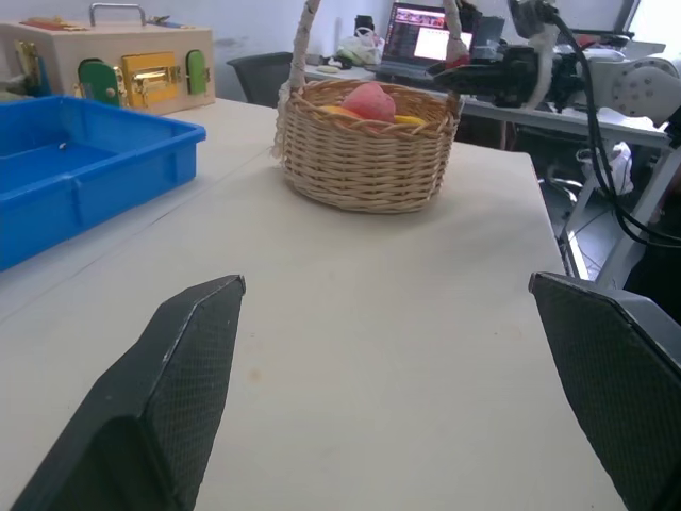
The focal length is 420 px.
nearer item, the spot at pixel (333, 89) vs the spot at pixel (519, 160): spot at pixel (333, 89)
estimated depth of the spot at pixel (351, 113) (centimeters): 47.3
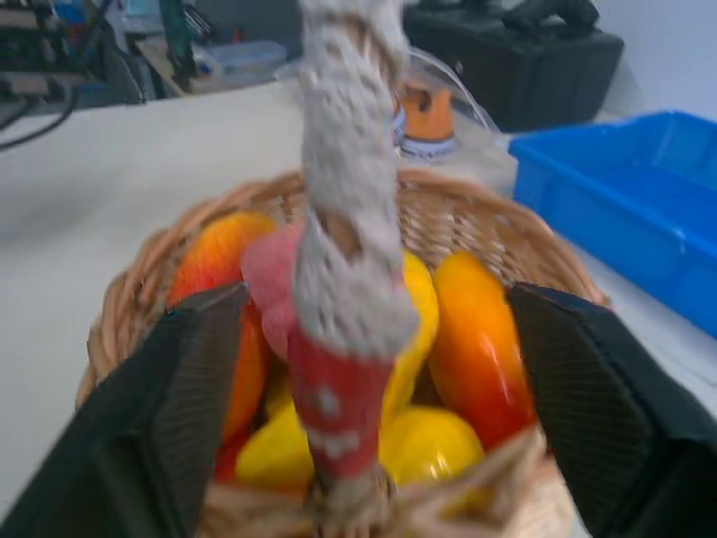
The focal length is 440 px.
nearer item, the spot at pixel (275, 429) vs the spot at pixel (175, 238): spot at pixel (275, 429)
estimated depth of the spot at pixel (154, 385) (centimeters): 6.1
